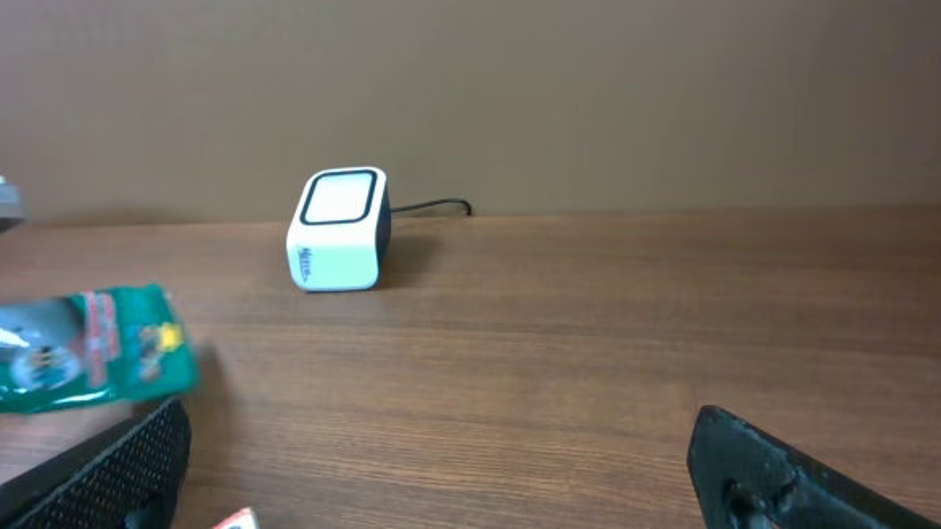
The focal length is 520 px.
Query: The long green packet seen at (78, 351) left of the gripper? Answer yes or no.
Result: yes
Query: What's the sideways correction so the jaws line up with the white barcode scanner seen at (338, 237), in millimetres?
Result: 98 millimetres to the left
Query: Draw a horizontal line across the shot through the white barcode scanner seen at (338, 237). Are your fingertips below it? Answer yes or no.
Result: yes
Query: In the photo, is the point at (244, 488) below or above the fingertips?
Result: below
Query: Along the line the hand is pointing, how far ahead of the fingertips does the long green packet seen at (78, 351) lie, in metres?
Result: 0.188 metres
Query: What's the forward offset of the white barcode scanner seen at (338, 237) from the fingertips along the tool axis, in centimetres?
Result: 37.8 centimetres
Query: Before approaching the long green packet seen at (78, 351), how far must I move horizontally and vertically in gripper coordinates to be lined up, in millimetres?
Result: 224 millimetres to the left / 125 millimetres down
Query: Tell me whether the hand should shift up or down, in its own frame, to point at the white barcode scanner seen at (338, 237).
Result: down
